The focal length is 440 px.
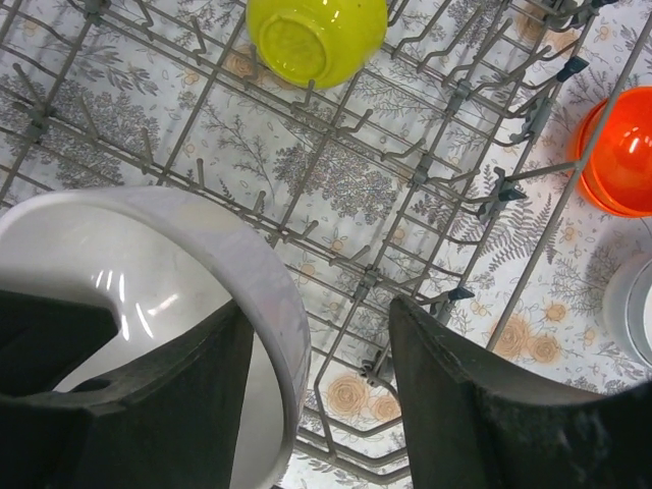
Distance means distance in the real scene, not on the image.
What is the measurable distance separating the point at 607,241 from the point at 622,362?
12.7 cm

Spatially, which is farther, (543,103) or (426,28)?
(426,28)

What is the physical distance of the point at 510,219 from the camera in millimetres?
441

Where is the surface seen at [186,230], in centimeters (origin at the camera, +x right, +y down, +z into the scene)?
(-3.5, -0.3, 10.9)

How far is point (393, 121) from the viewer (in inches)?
16.74

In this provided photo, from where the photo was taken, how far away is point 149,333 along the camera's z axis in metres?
0.177

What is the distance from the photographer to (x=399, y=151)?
426 millimetres

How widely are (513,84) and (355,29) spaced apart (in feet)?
0.676

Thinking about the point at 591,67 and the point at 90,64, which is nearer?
the point at 90,64

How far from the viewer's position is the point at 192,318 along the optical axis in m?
0.176

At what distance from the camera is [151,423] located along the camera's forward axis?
0.207 feet

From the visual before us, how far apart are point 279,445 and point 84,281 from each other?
0.301 feet

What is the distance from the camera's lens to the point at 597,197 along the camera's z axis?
0.390m

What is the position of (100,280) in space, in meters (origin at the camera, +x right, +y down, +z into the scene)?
(-0.084, 0.014, 0.162)

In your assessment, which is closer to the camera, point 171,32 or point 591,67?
point 171,32

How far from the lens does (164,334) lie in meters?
0.177

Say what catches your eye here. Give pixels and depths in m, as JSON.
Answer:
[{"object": "orange-red bowl", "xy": [645, 154], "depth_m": 0.409}, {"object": "yellow-green bowl", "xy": [317, 38], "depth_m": 0.311}]

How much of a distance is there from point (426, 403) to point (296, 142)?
0.351 meters
